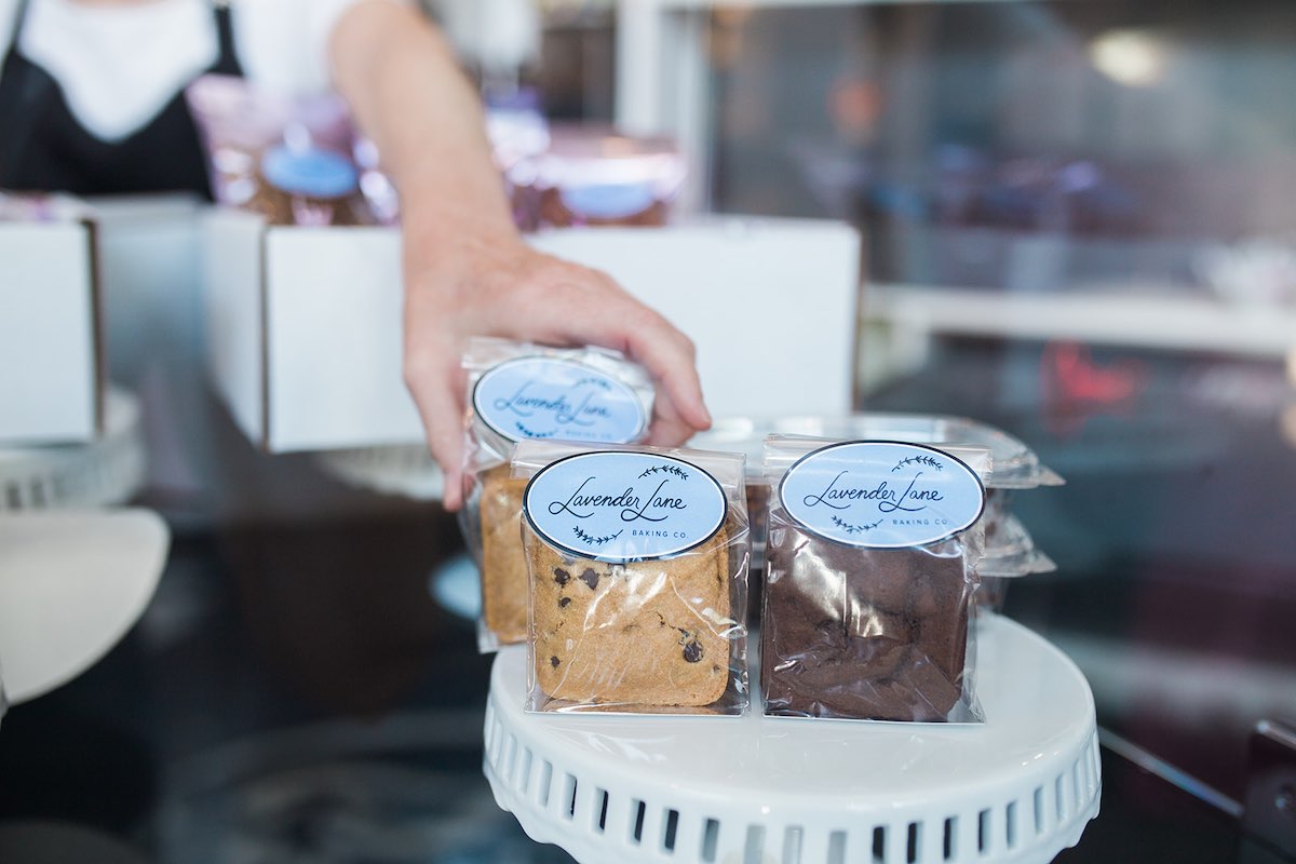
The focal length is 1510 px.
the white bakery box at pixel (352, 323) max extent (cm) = 32
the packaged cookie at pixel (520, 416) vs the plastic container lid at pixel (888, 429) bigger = plastic container lid
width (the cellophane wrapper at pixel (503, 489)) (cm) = 7
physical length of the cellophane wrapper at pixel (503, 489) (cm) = 12
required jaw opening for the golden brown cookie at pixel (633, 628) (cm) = 7
